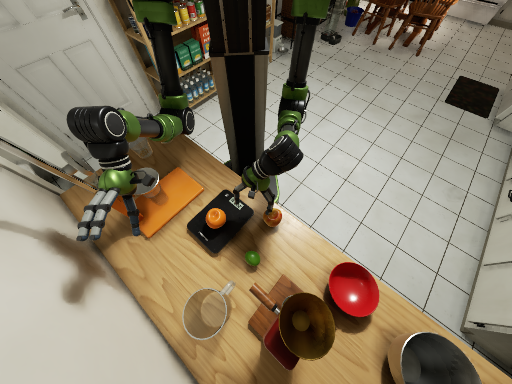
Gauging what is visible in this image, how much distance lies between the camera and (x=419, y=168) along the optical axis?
6.245 ft

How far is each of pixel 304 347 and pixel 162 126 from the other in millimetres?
664

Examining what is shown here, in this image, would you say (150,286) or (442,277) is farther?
(442,277)

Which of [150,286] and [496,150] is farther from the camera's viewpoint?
[496,150]

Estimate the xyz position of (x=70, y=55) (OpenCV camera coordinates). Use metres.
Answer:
(-1.486, -1.093, 1.513)

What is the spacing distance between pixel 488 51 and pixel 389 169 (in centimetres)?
321.9

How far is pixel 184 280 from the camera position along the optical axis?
0.643 meters

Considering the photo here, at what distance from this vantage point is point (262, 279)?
0.643m

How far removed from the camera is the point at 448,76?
265.2 cm

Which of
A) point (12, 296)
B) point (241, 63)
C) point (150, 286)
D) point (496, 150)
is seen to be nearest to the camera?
point (12, 296)

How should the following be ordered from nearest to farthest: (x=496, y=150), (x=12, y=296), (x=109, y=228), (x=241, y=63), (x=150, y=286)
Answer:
1. (x=12, y=296)
2. (x=150, y=286)
3. (x=109, y=228)
4. (x=241, y=63)
5. (x=496, y=150)

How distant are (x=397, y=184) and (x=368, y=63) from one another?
6.975ft

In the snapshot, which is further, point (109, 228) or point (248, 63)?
point (248, 63)

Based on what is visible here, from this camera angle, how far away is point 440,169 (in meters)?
1.896

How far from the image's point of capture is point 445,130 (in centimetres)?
215.4

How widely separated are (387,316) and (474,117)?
119.50 inches

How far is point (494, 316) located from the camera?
107.9cm

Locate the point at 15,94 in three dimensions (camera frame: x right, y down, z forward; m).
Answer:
(-1.783, -0.723, 1.401)

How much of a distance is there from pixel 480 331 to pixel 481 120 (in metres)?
2.399

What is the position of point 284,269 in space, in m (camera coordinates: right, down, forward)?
(0.099, 0.270, 0.658)

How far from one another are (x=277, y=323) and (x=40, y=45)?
230.5 centimetres

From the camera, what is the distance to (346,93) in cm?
248.3

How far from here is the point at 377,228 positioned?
1.609 meters
